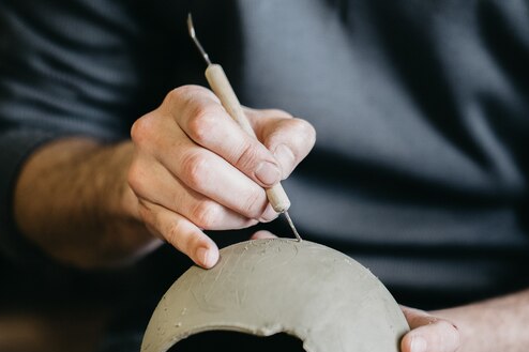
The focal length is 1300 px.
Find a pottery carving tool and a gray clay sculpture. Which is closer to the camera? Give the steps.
Pottery carving tool: at (240, 119), depth ≈ 77.2 cm
Gray clay sculpture: at (296, 309), depth ≈ 69.9 cm
Comparison: 69.9 < 77.2
Closer to the camera: gray clay sculpture
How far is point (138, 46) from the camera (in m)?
1.07
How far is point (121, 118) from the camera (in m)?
1.12
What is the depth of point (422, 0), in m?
0.94
